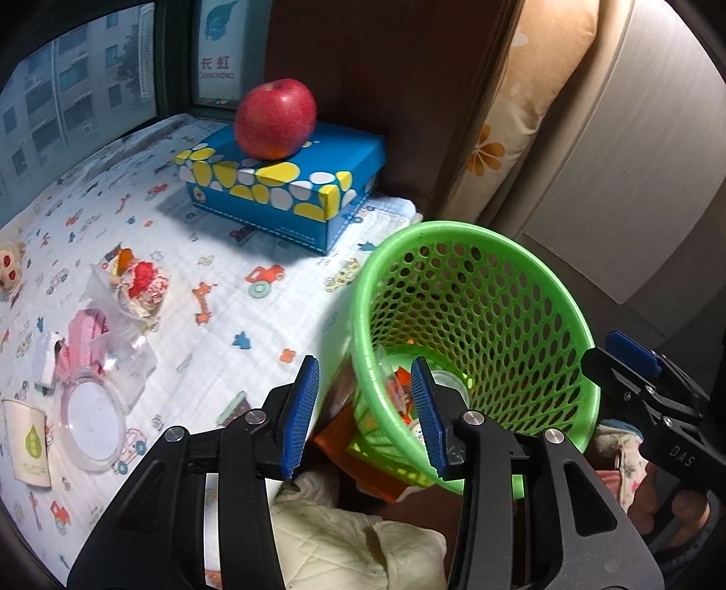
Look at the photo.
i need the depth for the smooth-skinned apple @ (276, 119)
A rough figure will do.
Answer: Roughly 21 cm.
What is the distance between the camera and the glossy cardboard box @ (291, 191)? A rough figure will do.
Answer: Roughly 23 cm.
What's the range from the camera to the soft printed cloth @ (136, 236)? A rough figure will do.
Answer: Roughly 28 cm.
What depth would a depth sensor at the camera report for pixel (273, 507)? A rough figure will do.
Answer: Roughly 26 cm.
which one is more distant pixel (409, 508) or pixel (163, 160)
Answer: Pixel (409, 508).
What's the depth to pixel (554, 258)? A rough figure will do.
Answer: Roughly 55 cm.
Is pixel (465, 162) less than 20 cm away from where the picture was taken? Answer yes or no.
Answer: No.
